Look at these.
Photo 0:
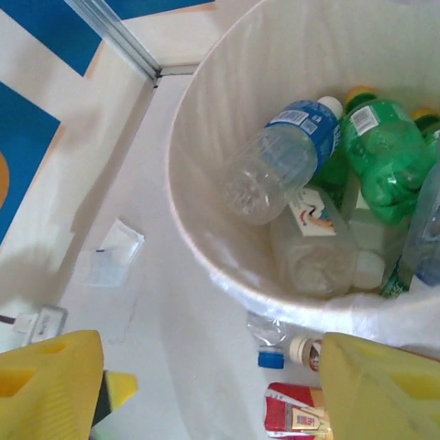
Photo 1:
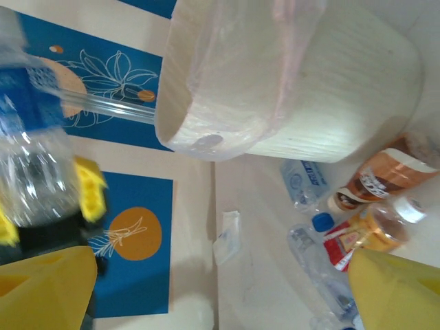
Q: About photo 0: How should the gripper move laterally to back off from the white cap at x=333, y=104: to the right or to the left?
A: Left
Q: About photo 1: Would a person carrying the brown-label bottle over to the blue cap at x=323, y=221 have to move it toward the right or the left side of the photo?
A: Left
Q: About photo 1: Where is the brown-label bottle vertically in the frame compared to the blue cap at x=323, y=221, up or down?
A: Up
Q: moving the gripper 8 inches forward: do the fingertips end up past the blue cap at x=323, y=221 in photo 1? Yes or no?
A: No
